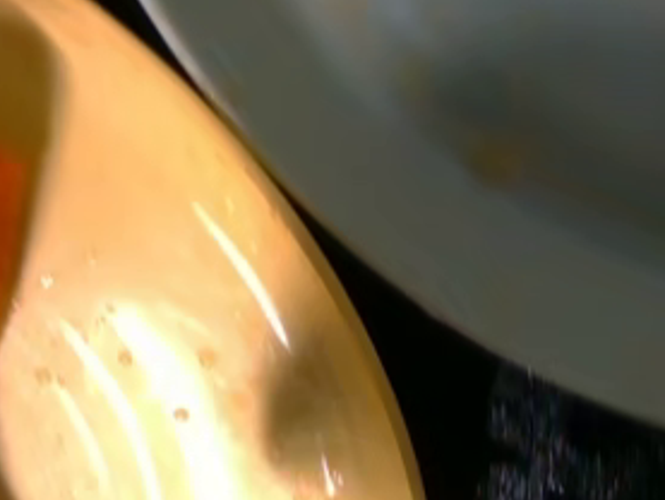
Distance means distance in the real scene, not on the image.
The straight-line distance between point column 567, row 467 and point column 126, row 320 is 2.5 inches.
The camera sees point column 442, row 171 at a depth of 3.6 inches.
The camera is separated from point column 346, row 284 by 4.0 inches.
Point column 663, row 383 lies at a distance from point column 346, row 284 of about 1.6 inches.
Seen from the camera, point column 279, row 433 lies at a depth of 4.1 inches.
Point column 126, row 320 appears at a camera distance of 4.1 inches.
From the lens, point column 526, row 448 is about 4.1 inches away.
